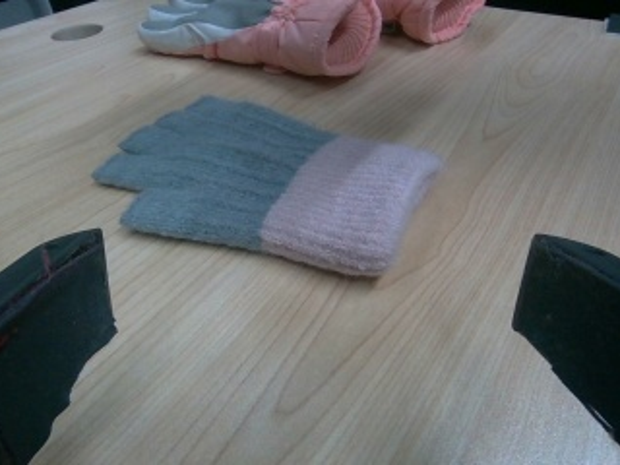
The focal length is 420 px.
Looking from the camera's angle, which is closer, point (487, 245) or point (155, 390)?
point (155, 390)

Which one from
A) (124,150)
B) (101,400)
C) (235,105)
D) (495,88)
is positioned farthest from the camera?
(495,88)

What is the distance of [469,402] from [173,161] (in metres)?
0.163

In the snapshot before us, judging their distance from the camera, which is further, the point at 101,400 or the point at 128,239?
the point at 128,239

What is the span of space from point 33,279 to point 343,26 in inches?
10.98

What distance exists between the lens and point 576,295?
0.080m

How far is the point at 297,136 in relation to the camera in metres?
0.219

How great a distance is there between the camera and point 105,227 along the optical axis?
185 mm

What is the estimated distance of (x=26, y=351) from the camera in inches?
2.40

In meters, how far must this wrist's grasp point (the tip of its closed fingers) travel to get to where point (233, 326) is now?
0.050

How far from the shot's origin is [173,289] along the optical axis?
0.521ft

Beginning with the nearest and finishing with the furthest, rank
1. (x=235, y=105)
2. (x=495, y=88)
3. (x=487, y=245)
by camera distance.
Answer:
1. (x=487, y=245)
2. (x=235, y=105)
3. (x=495, y=88)

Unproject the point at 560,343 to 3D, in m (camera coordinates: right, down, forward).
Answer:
(0.048, 0.021, 0.084)

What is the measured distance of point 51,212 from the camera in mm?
193

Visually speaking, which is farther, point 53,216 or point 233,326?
point 53,216

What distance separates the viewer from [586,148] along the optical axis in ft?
0.768

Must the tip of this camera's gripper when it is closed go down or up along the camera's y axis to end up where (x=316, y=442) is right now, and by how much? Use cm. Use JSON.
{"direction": "down", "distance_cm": 5.2}

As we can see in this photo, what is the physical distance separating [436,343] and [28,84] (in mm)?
341

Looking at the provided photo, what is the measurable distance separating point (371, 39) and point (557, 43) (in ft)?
0.511

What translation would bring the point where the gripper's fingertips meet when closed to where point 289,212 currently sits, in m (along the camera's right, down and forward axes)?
(-0.008, -0.016, 0.059)

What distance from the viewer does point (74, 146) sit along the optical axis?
0.238 metres

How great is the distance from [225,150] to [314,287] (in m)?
0.091

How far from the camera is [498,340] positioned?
145mm

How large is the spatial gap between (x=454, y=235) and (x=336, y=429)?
98 millimetres

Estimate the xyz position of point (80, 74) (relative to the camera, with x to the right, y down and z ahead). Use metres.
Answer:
(-0.182, -0.126, 0.318)

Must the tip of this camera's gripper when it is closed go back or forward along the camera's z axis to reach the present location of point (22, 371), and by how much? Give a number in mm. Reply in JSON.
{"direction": "back", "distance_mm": 54}

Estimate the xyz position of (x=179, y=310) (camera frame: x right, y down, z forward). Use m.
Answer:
(-0.048, 0.029, 0.152)
